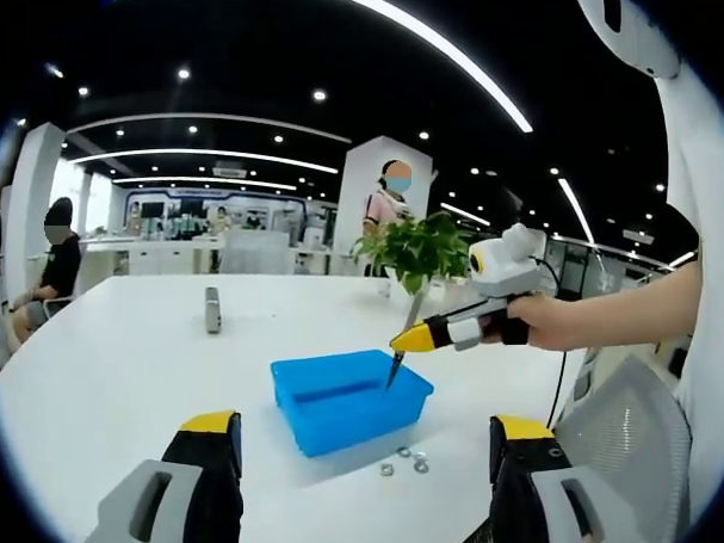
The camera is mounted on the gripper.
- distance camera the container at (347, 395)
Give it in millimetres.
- Roughly 312 millimetres from the viewpoint.
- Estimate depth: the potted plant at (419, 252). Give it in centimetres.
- The depth is 71.4 centimetres.
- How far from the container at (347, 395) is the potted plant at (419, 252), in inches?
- approx 19.5 inches
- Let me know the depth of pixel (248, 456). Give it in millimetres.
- Estimated at 178 millimetres.
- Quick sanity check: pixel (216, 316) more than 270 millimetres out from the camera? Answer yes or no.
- Yes.
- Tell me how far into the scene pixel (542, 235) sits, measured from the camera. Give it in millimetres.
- It's roughly 4242 millimetres from the lens.
